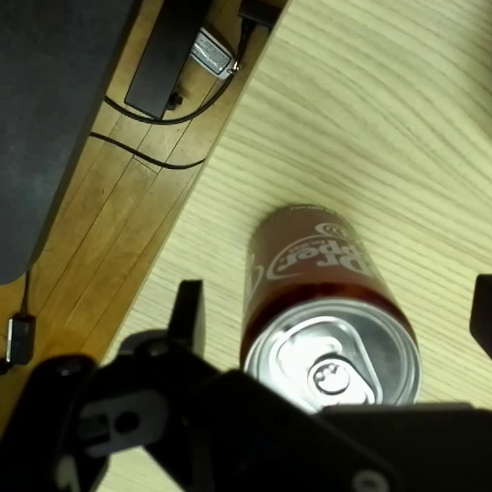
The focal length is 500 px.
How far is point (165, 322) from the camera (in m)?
0.263
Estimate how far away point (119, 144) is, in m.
0.970
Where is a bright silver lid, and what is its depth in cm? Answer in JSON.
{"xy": [333, 356], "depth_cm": 14.8}
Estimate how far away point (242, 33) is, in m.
0.897
